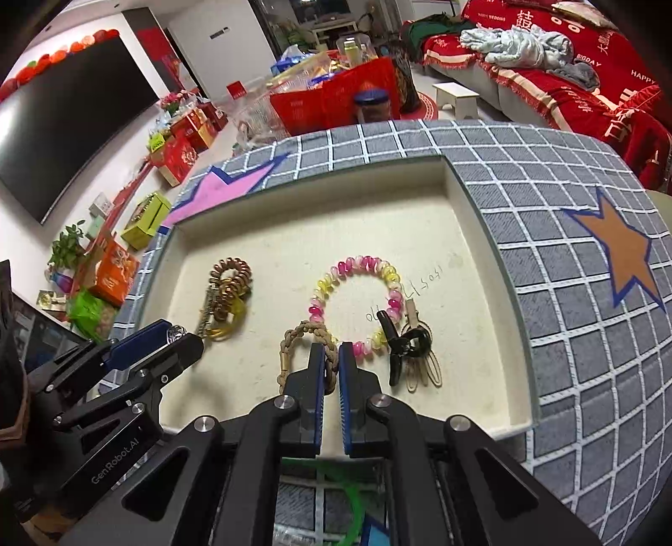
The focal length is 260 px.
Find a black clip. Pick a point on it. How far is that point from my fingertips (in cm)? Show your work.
Where the fingertips would meet: at (331, 358), depth ≈ 12.9 cm
Black clip: at (414, 344), depth ≈ 13.2 cm
Forward = object depth - fingertip depth = 13.2 - 12.9 = 0.3 cm
Right of the fingertips ≈ 4.5 cm
Down from the fingertips ≈ -0.6 cm
Distance = √(forward² + right² + down²) = √(0.3² + 4.5² + (-0.6)²) = 4.5 cm
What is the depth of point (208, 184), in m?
0.34
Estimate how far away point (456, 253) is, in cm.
17.2
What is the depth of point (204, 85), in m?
3.02
